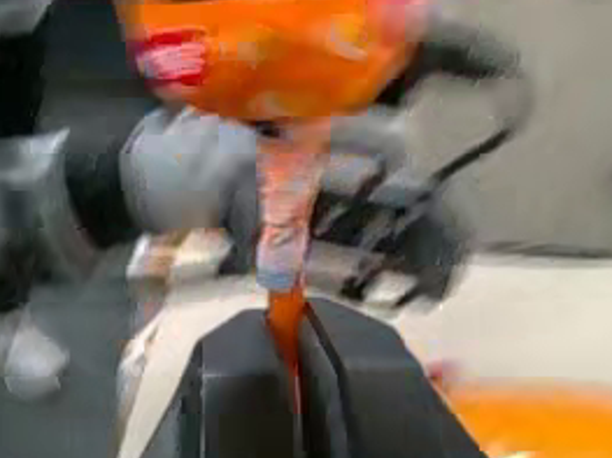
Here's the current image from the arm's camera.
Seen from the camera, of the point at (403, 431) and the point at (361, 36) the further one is the point at (361, 36).
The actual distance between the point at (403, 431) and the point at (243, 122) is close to 39 mm.
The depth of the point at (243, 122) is 97 mm.
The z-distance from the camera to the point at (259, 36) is 95 mm.
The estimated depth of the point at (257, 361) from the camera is 82 mm.
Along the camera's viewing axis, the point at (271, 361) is 82 mm out.
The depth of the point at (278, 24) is 95 mm.
